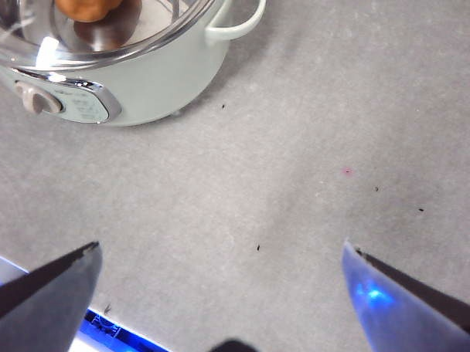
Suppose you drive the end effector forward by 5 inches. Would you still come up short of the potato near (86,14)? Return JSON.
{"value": true}
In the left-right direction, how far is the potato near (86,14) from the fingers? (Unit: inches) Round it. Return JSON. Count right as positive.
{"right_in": -5}
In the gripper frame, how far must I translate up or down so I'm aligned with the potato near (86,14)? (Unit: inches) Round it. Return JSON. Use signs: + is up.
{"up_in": 4}
